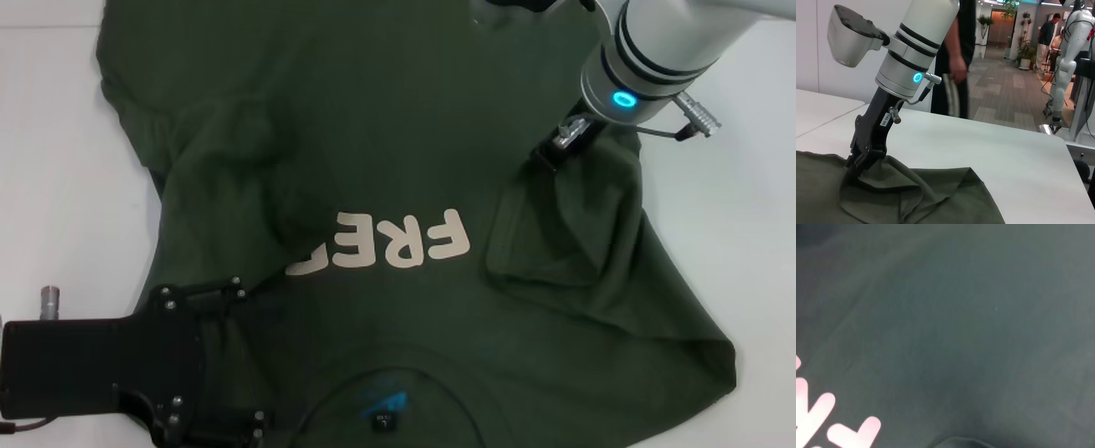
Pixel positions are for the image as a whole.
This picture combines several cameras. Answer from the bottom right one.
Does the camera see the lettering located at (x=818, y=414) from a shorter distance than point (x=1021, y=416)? yep
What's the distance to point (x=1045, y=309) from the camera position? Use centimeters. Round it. 27
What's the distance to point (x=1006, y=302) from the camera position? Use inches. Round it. 10
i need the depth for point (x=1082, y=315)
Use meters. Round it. 0.28
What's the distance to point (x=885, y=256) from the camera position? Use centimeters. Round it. 25
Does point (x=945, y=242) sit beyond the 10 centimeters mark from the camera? yep
